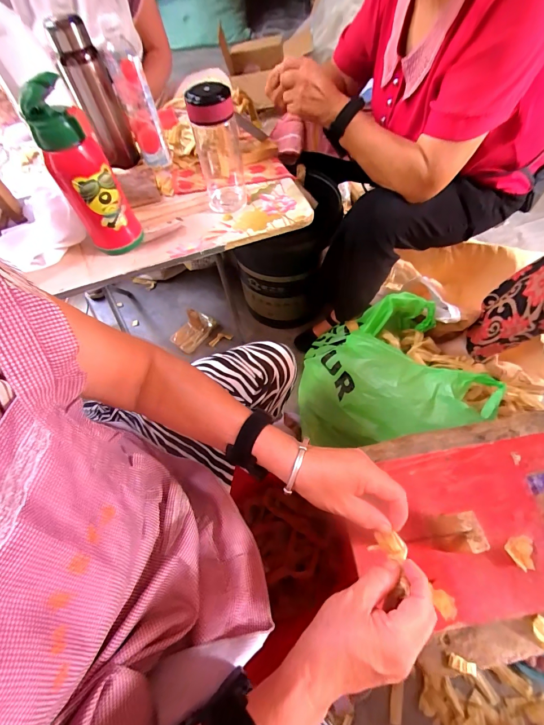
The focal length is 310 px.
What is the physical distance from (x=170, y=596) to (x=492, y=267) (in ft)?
3.497

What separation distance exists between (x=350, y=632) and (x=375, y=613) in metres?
0.025

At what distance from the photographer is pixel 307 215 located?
22.60 inches

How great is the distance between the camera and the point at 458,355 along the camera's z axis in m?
0.776

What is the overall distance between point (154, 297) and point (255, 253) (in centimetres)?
44.1

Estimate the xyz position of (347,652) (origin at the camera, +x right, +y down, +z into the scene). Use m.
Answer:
(0.058, 0.223, 0.241)

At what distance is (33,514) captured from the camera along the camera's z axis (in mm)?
214

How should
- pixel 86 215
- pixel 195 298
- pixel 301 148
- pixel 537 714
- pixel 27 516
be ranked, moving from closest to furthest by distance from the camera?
pixel 27 516 → pixel 86 215 → pixel 537 714 → pixel 301 148 → pixel 195 298

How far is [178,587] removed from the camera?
351 mm

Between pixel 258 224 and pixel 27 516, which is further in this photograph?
pixel 258 224

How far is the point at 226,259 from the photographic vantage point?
3.232ft

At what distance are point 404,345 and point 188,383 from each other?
0.637 m

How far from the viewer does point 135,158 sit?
727mm

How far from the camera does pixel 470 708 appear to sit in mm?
576

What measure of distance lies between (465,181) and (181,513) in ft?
2.830

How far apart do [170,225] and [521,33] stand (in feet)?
2.050

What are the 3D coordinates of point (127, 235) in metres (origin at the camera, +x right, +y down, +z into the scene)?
(-0.245, -0.216, 0.534)

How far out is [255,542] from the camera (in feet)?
1.375

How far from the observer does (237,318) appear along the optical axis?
1.148 meters

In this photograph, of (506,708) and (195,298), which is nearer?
(506,708)

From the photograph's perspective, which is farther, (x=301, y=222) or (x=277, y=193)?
(x=277, y=193)

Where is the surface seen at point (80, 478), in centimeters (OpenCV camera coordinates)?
(-16.6, 10.0, 27.2)

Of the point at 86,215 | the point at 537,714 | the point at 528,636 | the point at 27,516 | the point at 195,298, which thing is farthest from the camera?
the point at 195,298
